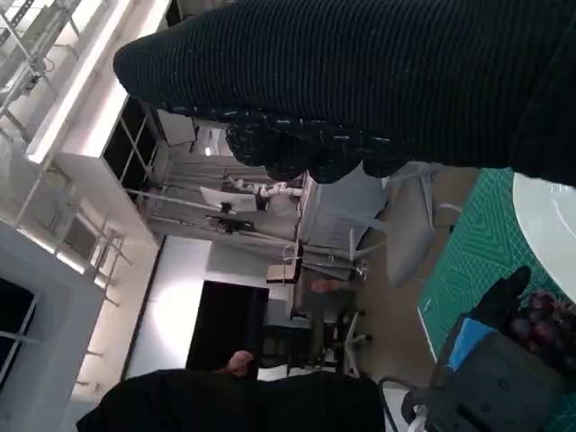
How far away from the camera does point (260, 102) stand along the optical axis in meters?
0.073

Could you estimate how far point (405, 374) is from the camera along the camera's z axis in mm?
1974

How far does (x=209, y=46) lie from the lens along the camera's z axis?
0.243 ft

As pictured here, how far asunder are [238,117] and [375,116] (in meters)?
0.030

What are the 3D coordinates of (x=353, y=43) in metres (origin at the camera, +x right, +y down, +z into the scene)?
(0.012, -0.030, 0.064)

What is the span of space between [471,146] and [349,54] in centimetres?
2.7

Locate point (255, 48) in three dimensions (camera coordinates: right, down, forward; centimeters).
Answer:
(-0.6, -3.2, 7.0)

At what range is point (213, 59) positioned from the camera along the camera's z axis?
0.243 feet

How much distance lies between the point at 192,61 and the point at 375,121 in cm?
4.0

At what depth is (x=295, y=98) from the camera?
71mm

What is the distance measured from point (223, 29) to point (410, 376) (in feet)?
6.994

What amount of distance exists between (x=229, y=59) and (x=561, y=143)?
0.060m

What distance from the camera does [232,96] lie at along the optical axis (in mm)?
76

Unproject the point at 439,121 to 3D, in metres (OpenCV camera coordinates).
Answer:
(0.027, -0.016, 0.063)

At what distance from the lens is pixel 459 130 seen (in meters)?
0.062

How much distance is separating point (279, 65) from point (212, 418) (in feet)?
2.609

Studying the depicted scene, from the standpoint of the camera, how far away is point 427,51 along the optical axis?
0.060m

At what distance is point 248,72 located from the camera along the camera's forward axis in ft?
0.237
